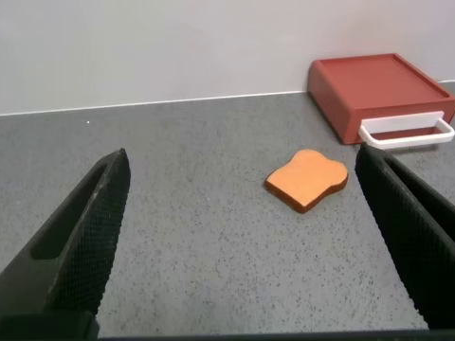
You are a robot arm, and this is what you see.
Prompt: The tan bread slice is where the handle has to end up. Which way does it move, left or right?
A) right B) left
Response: B)

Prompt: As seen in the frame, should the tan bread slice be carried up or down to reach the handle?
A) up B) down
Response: A)

